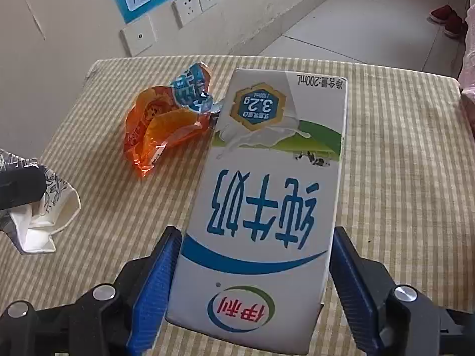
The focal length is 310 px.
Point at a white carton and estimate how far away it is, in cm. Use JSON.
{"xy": [251, 271], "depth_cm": 9.5}
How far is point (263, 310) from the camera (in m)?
0.09
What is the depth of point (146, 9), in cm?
68.2
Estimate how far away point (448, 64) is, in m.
1.03
